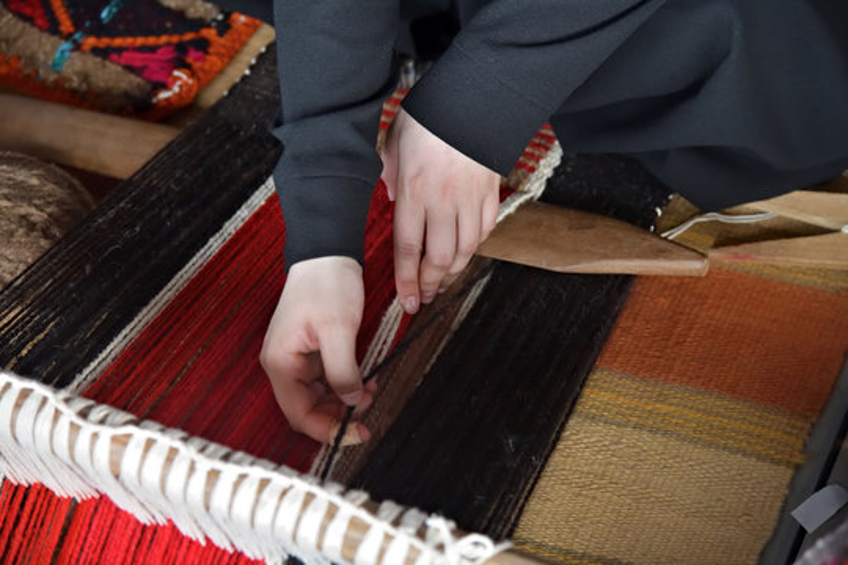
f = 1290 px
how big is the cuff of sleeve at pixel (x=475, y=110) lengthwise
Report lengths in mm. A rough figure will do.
101
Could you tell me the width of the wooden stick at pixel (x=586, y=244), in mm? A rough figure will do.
53
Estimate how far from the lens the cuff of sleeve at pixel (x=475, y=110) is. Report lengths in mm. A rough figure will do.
1058
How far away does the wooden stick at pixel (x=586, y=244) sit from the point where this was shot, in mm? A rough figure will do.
1171
